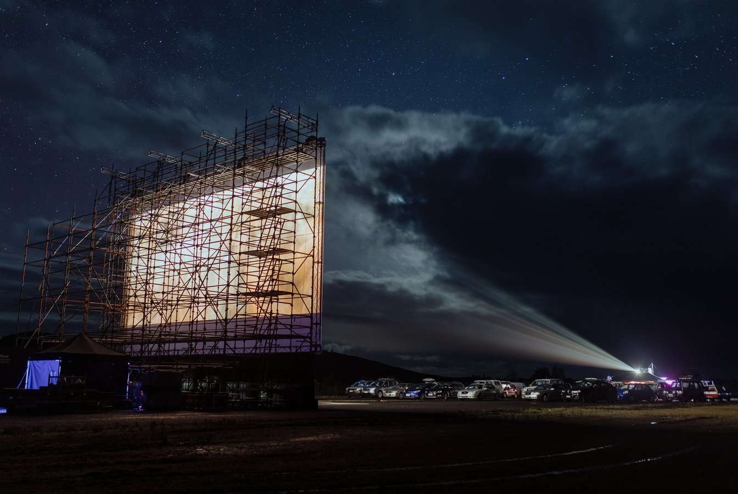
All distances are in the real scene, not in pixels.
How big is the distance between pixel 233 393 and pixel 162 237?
49.9ft

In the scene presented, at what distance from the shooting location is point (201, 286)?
37.6 meters

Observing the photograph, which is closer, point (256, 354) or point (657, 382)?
point (256, 354)

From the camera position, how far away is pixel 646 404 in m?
36.1

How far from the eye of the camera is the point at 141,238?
132 ft

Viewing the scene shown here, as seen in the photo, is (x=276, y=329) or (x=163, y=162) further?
(x=163, y=162)

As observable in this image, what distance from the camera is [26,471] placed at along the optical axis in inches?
377

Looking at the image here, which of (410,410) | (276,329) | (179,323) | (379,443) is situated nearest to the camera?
(379,443)

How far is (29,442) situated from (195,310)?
2703 centimetres

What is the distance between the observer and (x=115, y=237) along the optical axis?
44.1m

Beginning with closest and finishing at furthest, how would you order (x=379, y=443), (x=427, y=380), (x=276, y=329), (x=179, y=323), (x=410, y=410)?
1. (x=379, y=443)
2. (x=410, y=410)
3. (x=276, y=329)
4. (x=179, y=323)
5. (x=427, y=380)

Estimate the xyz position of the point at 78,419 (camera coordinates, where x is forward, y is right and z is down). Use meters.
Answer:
(21.02, -9.43, 5.59)

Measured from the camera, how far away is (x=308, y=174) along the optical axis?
35.7 metres

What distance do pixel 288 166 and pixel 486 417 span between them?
2040 centimetres

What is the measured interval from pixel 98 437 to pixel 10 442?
5.61 ft

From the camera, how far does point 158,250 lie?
4200 cm

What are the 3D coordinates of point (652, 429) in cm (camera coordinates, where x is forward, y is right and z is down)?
(1767, 773, 499)

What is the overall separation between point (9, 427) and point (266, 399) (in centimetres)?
1435

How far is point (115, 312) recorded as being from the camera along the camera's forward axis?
1674 inches

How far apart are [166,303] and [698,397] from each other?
35.0 metres

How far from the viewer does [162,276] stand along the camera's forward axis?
1667 inches

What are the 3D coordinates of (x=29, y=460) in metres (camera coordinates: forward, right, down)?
(10.70, -5.62, 3.54)
